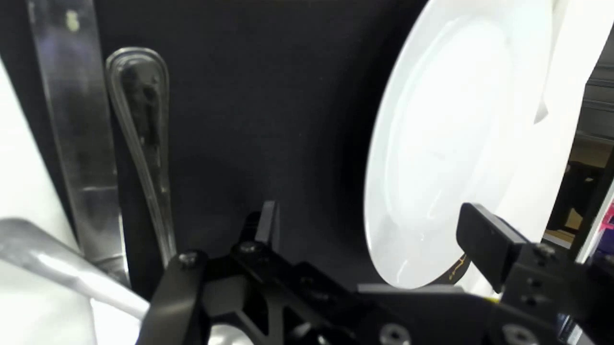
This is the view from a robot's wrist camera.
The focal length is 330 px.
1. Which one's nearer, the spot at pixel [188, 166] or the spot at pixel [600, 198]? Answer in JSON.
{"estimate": "spot at pixel [188, 166]"}
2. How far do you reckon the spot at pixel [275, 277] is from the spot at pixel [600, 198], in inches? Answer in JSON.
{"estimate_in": 86.5}
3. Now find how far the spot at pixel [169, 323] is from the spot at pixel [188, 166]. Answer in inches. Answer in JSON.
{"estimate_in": 2.6}
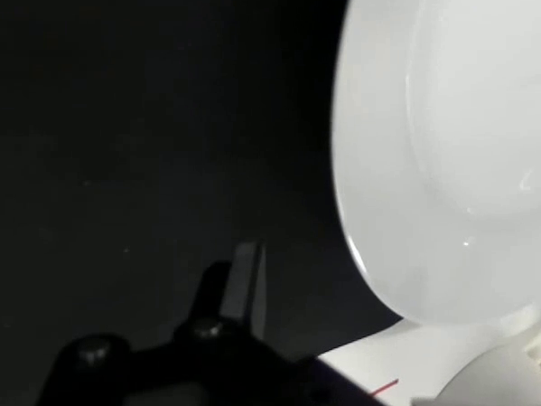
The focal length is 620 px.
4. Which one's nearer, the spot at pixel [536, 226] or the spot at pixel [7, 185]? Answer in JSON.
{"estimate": "spot at pixel [7, 185]"}
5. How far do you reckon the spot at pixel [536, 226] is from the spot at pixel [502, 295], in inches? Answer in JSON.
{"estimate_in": 1.4}
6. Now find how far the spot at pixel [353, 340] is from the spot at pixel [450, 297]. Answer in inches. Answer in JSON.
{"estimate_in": 1.8}
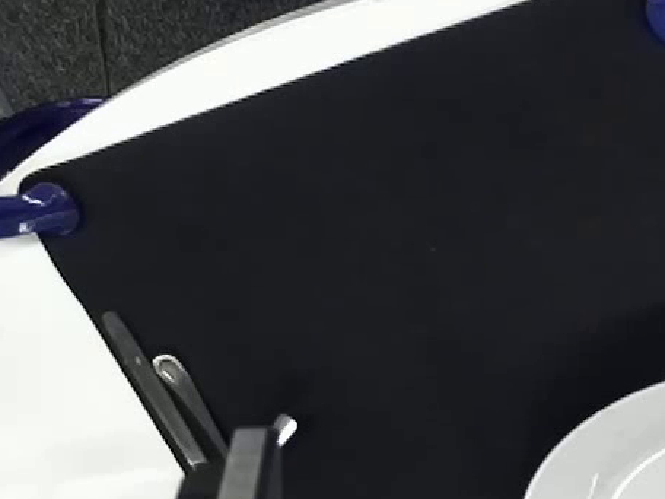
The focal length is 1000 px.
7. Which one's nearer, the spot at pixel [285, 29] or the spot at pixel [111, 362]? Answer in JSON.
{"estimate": "spot at pixel [285, 29]"}
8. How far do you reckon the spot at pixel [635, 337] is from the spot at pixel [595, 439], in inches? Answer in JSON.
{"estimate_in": 2.4}
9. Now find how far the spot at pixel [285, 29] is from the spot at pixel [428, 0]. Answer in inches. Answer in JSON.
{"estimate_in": 2.7}
